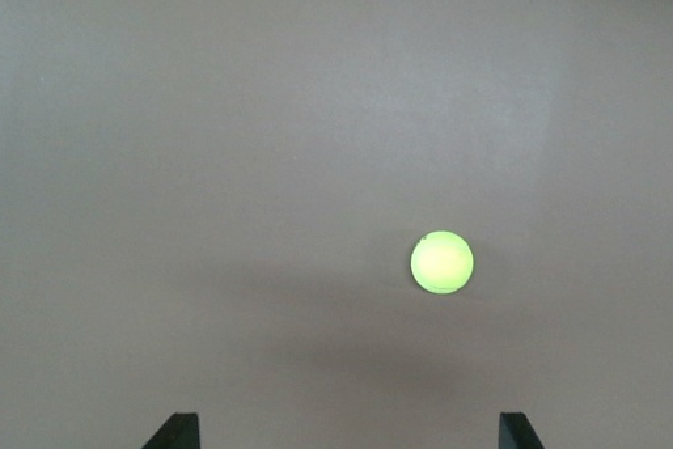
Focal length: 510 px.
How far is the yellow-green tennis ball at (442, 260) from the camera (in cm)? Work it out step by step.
True span ~ 6.6 cm
Endpoints: (442, 231), (442, 293)
Apparent span = 293 - 231 = 62 px
Depth = focal length * true span / apparent span = 510 * 6.6 / 62 = 54.3 cm
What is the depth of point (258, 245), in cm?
57.8
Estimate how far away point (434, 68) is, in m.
0.55
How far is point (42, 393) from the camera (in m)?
0.61
